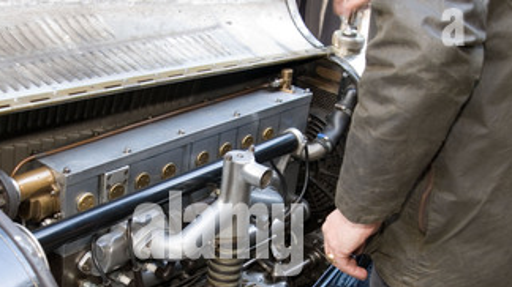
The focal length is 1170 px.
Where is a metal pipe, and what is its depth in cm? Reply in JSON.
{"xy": [154, 194], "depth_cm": 327.8}
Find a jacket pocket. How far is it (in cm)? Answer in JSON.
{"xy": [425, 201], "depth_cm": 273.8}
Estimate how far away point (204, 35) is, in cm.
387.7
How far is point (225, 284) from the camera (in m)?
3.628
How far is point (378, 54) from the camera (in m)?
2.546
